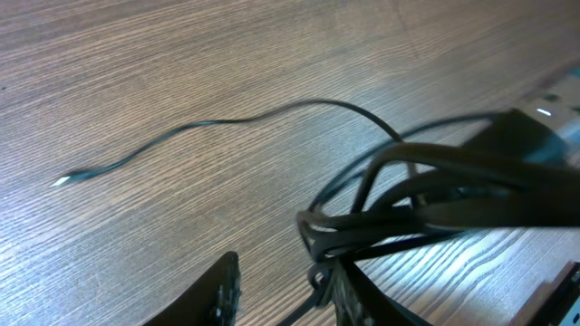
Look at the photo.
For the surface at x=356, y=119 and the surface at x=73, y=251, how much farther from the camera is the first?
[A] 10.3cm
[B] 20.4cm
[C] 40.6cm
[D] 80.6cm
A
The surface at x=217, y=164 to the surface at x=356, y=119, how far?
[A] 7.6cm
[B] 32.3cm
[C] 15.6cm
C
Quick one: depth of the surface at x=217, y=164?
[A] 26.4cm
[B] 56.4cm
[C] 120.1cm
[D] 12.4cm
A
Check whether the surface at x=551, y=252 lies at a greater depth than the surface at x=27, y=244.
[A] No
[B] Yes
B
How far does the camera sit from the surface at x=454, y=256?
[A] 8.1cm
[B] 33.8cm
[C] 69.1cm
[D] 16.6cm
B
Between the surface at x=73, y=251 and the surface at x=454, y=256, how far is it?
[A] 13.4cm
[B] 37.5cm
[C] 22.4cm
B
